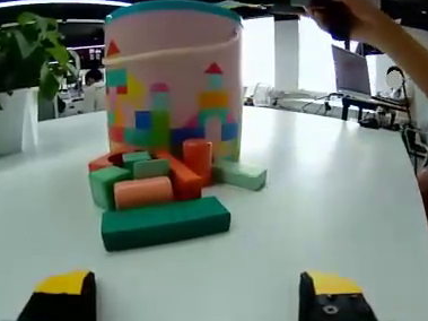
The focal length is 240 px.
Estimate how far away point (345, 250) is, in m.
0.138
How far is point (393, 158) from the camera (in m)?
0.347
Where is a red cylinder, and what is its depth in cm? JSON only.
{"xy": [199, 159], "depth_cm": 23.2}
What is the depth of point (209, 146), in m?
0.236
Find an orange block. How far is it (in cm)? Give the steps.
Position in the image: (143, 192)
Edges: (114, 196), (171, 188)
Span in pixels = √((171 − 114)² + (196 − 188)²) = 58 px
Actual span ≈ 4.4 cm
Distance from the camera = focal length × actual span / span in pixels = 240 × 4.4 / 58 = 18.2 cm
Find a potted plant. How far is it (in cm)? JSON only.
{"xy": [1, 83], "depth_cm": 32.0}
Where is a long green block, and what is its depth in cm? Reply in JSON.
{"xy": [165, 223], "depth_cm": 15.6}
